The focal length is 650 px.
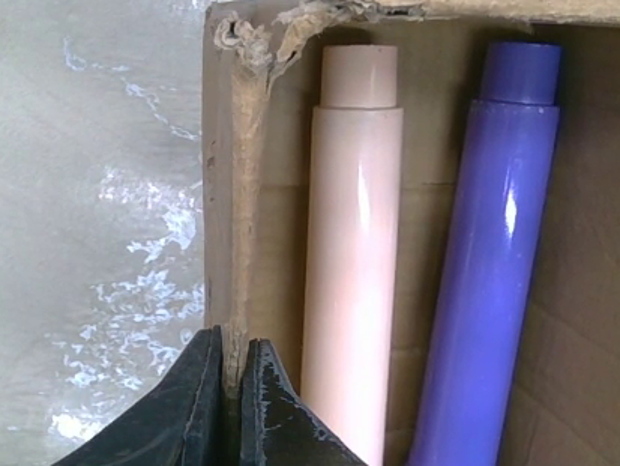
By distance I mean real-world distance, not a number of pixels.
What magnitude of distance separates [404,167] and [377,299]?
53 mm

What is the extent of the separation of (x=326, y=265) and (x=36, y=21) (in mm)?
200

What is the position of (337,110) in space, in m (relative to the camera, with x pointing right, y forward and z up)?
(0.009, 0.219, 0.041)

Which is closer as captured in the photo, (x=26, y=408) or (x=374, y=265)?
(x=374, y=265)

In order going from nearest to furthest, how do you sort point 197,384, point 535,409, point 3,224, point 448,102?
point 197,384 < point 448,102 < point 535,409 < point 3,224

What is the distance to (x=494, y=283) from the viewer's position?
24.6 cm

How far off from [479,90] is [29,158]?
8.44 inches

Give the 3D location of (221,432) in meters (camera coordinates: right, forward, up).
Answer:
(-0.014, 0.100, -0.031)

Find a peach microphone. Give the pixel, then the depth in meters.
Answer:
(355, 265), 0.228 meters

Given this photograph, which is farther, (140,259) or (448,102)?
(140,259)

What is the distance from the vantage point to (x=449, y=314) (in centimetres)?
25.7

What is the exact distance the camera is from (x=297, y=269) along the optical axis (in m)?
0.246

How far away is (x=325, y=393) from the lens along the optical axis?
0.793 feet

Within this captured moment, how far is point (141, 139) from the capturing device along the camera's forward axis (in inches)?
12.57

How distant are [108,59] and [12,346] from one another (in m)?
0.151

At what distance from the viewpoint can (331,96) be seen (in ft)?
0.724

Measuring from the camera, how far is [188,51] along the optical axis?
0.321 m

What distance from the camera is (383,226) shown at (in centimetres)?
22.8
